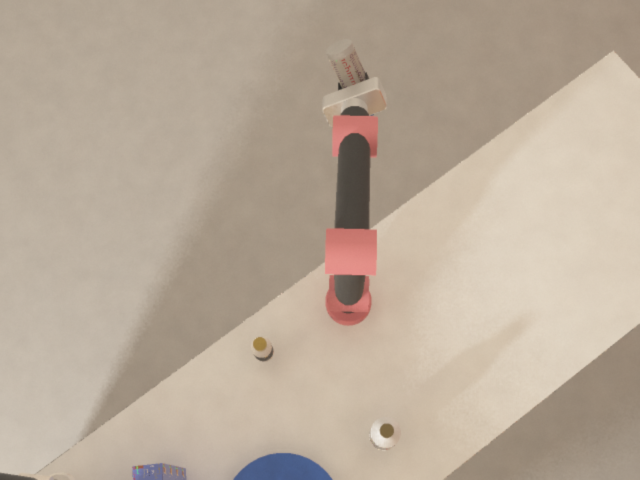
Q: Find the depth of the bottle at (262, 349).
Options: 2.00 m | 0.69 m | 1.18 m
A: 2.00 m
Q: camera distance: point (268, 359) less than point (374, 148)?
Options: No | Yes
A: No
Q: So which is further, point (374, 192) or point (442, 237)?
Options: point (442, 237) | point (374, 192)
A: point (374, 192)
Q: does the camera sit more than 0.9 m from point (334, 301)
Options: Yes | No
A: Yes
Q: What's the z-distance of point (454, 479) from the camera?
Options: 5.04 m | 2.70 m
A: 2.70 m
Q: I want to know how far point (442, 237) is from the bottle at (262, 349).
Options: 0.51 m | 0.09 m | 0.16 m | 0.29 m
A: 0.51 m
Q: Check whether the distance from the camera to point (291, 453) is below 3 m.
Options: No | Yes
A: Yes
